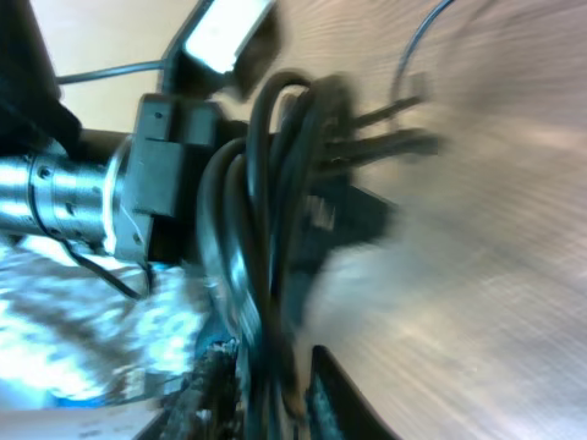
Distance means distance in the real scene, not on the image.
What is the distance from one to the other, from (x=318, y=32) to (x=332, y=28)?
0.041 meters

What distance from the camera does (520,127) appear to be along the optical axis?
0.250 metres

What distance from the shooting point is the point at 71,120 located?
168 millimetres

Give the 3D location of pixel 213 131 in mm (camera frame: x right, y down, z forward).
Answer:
(-30, -33, 145)

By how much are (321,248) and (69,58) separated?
31.07 inches

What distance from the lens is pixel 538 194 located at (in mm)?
236

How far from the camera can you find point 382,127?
14.89 inches

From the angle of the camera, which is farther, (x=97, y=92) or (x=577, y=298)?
(x=97, y=92)

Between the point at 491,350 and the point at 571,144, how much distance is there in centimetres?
13.1

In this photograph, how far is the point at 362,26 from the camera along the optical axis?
1.395 feet

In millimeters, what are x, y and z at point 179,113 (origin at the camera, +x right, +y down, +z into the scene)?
(-42, -39, 144)

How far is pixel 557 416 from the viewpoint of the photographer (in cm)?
21.6

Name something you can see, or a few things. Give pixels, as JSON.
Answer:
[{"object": "cables", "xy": [263, 220]}]

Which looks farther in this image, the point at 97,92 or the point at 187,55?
the point at 97,92

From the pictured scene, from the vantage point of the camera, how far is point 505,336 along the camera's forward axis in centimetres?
24.6

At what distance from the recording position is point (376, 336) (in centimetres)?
35.8

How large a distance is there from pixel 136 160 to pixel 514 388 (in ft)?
0.796

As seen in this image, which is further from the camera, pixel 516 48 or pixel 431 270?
pixel 431 270
